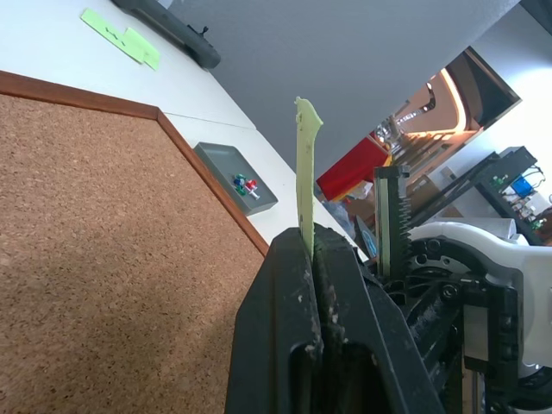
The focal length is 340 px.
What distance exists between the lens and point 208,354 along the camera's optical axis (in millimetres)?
168

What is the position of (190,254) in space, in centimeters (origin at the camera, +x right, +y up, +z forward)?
(-5.4, -2.8, 21.0)

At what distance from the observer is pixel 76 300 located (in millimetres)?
135

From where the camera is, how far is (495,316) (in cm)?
12.1

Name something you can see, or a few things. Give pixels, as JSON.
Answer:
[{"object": "small square light-green note", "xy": [305, 173]}]

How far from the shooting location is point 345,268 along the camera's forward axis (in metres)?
0.069

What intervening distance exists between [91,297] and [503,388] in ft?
0.533

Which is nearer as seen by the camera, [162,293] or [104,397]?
[104,397]

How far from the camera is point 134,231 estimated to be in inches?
7.34

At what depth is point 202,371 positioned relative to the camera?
158mm

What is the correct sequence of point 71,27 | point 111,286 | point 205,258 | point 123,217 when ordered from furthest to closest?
point 71,27
point 205,258
point 123,217
point 111,286

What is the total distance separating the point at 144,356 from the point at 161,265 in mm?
54

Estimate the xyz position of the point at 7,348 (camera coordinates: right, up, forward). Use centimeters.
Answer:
(-8.6, -4.4, 10.7)

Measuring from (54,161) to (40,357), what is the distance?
0.105 meters

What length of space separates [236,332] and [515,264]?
123mm

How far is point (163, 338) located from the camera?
0.506 ft

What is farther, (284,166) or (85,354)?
(284,166)

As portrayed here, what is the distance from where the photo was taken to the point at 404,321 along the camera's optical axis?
6.3 cm
